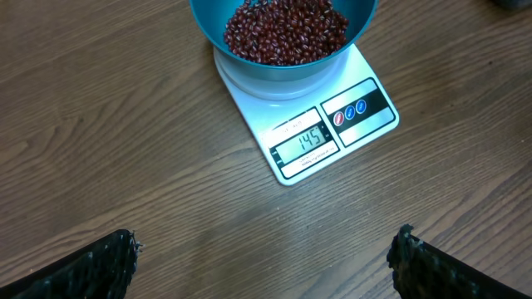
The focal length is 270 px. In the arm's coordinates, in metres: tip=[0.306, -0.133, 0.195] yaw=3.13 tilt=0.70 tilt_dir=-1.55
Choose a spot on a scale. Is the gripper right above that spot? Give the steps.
Scale: pixel (253, 124)
Spot straight below the gripper: (270, 226)
Error right in the image ≈ -0.018 m
Error up in the image ≈ 0.106 m
Image right, in the arm's axes = (cos(yaw), sin(yaw)) = (cos(3.13), sin(3.13)) = (-1.000, 0.012)
Image up, in the arm's axes = (-sin(yaw), cos(yaw)) = (-0.012, -1.000)
Move = error right × image right + error up × image up = -0.018 × (-1.000, 0.012) + 0.106 × (-0.012, -1.000) = (0.017, -0.106) m
Target = tip + move = (0.306, -0.133) + (0.017, -0.106) = (0.323, -0.239) m
Length of the move = √(0.017² + (-0.106)²) = 0.107 m
Lined up (within 0.02 m)? 0.107 ≥ 0.02, so no
